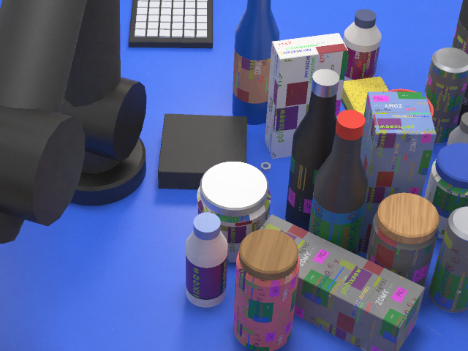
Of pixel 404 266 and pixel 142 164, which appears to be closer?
pixel 404 266

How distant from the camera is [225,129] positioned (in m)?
1.294

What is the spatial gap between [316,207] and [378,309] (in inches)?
5.38

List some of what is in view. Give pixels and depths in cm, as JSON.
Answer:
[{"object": "box", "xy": [351, 293], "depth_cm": 105.2}, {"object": "jar", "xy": [265, 289], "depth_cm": 99.2}]

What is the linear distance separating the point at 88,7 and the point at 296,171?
0.310m

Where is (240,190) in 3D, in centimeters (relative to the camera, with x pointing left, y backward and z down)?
(-0.8, -112.2, 1.8)

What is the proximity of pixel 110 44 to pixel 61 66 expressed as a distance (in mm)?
226

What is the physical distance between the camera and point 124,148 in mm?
1193

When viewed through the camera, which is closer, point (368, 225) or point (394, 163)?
point (394, 163)

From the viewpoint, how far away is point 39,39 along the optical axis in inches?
34.58

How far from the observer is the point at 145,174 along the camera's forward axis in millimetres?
1274

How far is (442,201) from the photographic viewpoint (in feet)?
3.807

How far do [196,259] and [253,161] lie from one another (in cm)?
26.9

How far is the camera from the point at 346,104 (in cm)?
136.8

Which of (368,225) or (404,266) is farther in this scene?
(368,225)

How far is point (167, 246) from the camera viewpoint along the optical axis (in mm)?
1185

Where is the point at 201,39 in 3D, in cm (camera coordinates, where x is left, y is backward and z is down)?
(5.0, -146.8, -21.0)

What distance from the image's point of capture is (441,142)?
4.351 feet
